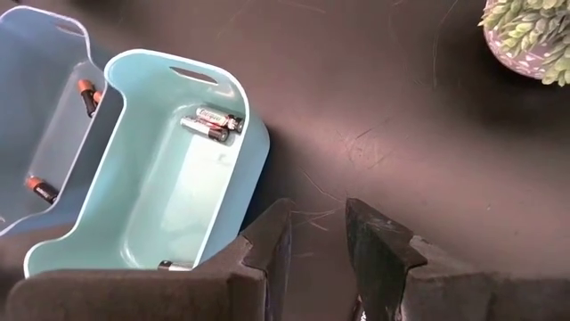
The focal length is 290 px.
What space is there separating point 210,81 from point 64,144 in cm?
22.6

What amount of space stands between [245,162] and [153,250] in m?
0.15

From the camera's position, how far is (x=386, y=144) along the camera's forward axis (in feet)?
0.78

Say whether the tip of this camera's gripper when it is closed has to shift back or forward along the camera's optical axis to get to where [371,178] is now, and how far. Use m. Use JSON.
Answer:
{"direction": "forward", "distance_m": 0.128}

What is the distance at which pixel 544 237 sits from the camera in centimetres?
19.6

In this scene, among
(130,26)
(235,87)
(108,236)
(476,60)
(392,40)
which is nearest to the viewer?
(235,87)

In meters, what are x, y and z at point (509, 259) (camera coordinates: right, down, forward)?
(0.155, 0.067, 0.200)

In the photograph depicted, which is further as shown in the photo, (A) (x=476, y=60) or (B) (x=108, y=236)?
(B) (x=108, y=236)

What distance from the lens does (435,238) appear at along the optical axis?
0.709 ft

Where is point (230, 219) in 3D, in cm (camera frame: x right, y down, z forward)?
(-4.2, 4.1, 21.3)

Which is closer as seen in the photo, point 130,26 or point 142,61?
point 142,61

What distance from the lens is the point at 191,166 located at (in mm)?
287

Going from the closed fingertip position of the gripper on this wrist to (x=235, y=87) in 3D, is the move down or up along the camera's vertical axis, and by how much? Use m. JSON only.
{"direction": "up", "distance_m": 0.072}

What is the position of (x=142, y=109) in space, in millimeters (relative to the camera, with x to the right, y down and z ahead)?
(-136, -51, 270)

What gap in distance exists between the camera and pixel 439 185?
221mm

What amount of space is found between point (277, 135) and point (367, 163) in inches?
3.32

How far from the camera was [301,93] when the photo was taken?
26.8 cm

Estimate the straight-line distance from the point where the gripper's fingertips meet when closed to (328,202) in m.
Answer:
0.14

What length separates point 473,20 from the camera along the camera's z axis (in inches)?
9.18

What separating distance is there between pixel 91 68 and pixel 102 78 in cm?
1.8

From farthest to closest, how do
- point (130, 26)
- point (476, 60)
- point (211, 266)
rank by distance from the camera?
point (130, 26), point (476, 60), point (211, 266)

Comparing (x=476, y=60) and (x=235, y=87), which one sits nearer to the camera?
(x=235, y=87)

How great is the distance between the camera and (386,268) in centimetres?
6.8

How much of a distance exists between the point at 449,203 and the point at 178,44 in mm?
311

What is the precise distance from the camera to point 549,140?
204 millimetres

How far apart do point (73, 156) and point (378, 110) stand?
0.34m

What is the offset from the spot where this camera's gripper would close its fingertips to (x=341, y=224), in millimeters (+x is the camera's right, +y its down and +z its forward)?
(33, 31, 129)
